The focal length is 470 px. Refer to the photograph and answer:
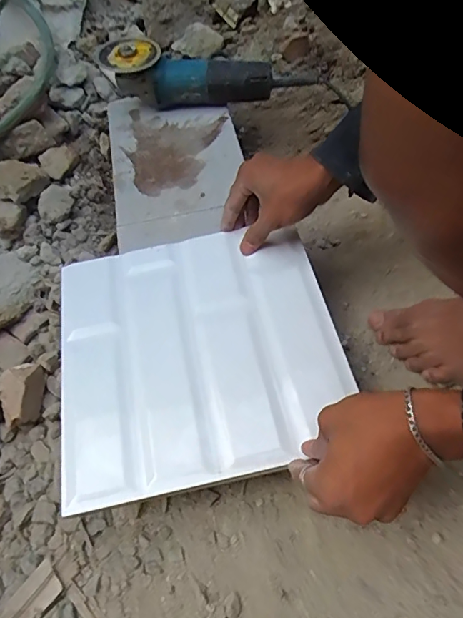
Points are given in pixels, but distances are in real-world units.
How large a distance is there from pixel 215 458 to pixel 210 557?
0.374 feet

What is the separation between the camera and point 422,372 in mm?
542

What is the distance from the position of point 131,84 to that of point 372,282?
0.484 meters

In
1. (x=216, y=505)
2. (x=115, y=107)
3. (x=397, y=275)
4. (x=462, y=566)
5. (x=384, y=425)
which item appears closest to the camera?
(x=384, y=425)

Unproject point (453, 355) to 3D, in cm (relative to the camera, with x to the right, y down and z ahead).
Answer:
(25.2, 5.3, 52.9)

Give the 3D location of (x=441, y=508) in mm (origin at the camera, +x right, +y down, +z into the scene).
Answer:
(204, 194, 453)

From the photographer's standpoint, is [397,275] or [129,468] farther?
[397,275]

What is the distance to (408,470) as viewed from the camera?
0.340 meters

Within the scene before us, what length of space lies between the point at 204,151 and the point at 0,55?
0.429m

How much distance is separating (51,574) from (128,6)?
105.7 centimetres

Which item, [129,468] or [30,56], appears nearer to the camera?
[129,468]

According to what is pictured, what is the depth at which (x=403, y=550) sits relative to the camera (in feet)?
1.437

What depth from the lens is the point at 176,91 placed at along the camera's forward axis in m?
0.731

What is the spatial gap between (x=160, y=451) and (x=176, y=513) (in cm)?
10.4

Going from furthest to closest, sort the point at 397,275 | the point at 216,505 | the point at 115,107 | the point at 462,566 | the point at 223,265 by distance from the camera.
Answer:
the point at 115,107 → the point at 397,275 → the point at 223,265 → the point at 216,505 → the point at 462,566

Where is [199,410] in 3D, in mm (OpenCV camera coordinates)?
(-32, 102, 470)

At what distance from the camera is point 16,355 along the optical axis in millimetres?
639

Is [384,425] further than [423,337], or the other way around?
[423,337]

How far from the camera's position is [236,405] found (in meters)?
0.473

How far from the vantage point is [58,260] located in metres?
0.679

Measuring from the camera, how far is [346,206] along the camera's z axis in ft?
2.325

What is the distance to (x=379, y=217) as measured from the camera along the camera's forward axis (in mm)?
691

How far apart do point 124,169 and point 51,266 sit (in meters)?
0.181
